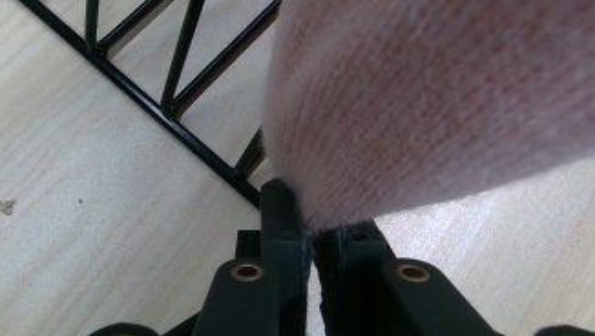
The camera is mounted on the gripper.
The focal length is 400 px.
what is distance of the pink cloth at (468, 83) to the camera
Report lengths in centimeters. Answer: Somewhere near 5 centimeters.
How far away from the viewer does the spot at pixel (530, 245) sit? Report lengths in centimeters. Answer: Maybe 15 centimeters.
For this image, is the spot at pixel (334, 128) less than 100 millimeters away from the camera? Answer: yes
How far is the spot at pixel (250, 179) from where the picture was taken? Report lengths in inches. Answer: I'd estimate 5 inches.
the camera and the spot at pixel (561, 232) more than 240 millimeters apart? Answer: no
